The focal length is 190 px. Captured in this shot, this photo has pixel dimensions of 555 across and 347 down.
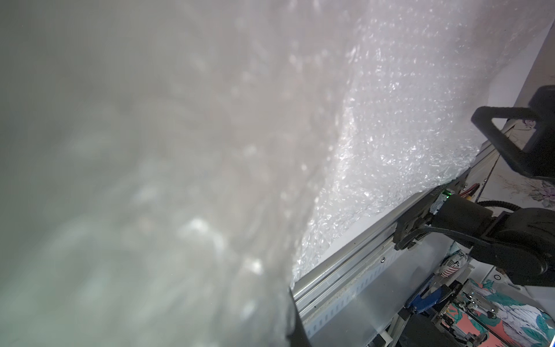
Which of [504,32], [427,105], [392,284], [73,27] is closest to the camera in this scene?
[73,27]

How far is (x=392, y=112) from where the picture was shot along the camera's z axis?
161mm

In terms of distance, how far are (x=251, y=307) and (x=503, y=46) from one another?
1.219ft

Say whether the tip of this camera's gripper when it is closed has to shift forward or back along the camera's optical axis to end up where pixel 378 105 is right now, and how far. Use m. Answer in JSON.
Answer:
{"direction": "forward", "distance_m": 0.053}

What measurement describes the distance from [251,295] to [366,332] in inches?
19.40

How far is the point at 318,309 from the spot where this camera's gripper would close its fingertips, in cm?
21.5

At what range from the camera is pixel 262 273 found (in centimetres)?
16.3

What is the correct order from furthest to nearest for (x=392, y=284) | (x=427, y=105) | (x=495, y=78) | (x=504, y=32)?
(x=392, y=284)
(x=495, y=78)
(x=504, y=32)
(x=427, y=105)

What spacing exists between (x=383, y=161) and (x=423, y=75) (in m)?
0.072

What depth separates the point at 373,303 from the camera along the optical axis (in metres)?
0.399

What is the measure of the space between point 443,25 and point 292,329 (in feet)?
0.701

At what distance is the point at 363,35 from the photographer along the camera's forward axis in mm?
115

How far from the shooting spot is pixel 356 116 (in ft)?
0.466

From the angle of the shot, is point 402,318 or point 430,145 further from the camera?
point 402,318

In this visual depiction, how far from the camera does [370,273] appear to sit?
309mm

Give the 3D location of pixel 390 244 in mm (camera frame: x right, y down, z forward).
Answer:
(183, 109, 307)

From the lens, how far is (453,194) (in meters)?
0.315

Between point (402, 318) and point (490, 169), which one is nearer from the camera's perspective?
point (490, 169)

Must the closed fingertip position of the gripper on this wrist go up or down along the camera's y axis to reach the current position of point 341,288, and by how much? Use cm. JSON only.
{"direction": "down", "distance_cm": 10.4}

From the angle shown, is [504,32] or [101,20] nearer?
[101,20]

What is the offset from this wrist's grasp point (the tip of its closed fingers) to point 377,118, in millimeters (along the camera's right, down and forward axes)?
(81, -90, 59)

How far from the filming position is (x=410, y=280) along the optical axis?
0.505 m

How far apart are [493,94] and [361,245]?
10.90 inches

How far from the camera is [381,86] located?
141 mm

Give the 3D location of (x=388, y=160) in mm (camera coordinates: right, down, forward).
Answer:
(109, -9, 186)

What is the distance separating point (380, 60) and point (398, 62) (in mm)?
20

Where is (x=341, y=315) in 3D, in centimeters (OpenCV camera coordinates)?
(11.0, 22.3, 32.0)
